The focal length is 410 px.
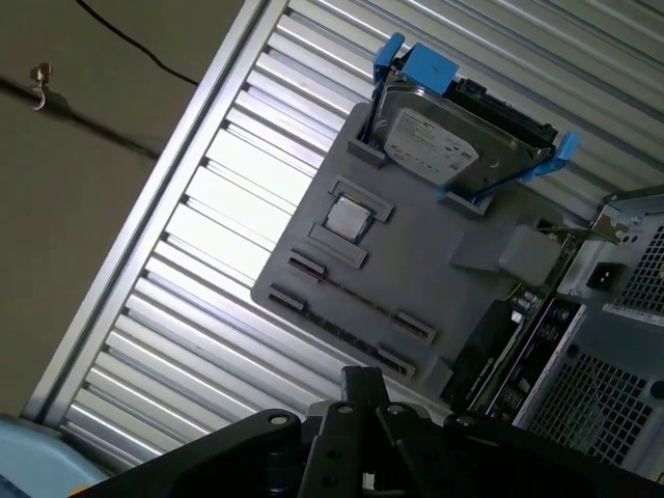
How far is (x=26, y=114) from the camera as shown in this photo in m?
1.097

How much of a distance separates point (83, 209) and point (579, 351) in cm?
117.0

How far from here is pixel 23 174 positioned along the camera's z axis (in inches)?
43.19

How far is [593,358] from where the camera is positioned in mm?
281

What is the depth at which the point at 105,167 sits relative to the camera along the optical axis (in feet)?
3.553

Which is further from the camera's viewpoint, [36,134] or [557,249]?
[36,134]

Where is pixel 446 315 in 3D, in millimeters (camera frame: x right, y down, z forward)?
(103, 56, 368)

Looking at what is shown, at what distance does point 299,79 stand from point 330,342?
0.242 meters

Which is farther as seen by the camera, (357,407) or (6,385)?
(6,385)

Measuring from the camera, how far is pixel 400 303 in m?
0.368

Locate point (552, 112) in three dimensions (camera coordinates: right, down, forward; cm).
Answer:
(20.2, -12.9, 37.3)

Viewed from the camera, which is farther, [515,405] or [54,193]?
[54,193]

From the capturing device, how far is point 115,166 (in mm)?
1081

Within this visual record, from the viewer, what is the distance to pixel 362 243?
1.208ft

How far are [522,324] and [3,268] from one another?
4.340 ft

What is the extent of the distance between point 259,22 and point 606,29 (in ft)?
1.042

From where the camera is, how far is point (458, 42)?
1.225 ft

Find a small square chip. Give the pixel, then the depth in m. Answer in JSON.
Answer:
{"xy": [348, 217], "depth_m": 0.361}
